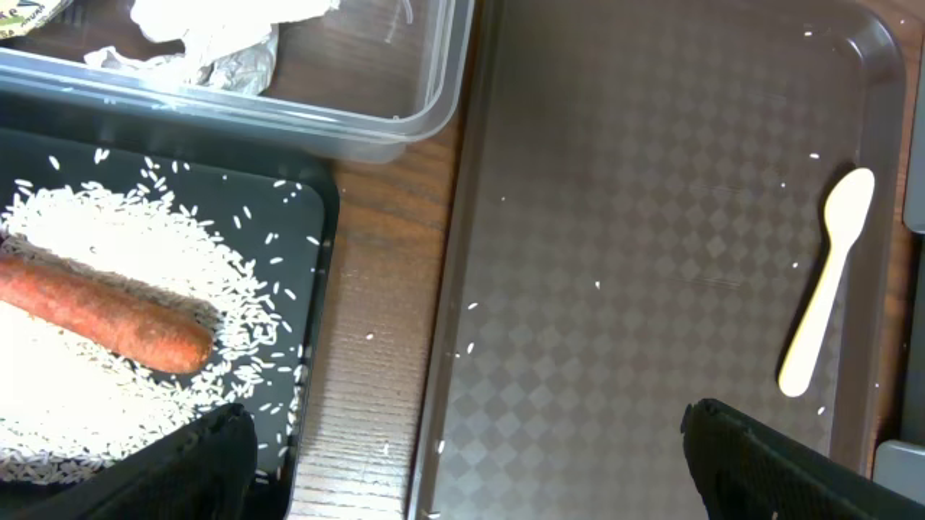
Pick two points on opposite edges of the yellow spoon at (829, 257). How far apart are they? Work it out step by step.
Real span ≈ 16.1 cm
Edges: (784, 393), (859, 169)
Apparent span = √((859 − 784)² + (393 − 169)²) = 236 px
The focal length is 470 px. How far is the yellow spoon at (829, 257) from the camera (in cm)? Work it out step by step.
Depth = focal length × real span ÷ apparent span = 470 × 16.1 ÷ 236 = 32.1 cm
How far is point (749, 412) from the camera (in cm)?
30.8
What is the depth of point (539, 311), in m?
0.279
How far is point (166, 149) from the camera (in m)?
0.236
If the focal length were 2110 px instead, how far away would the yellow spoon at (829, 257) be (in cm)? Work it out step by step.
Depth = focal length × real span ÷ apparent span = 2110 × 16.1 ÷ 236 = 143.9 cm
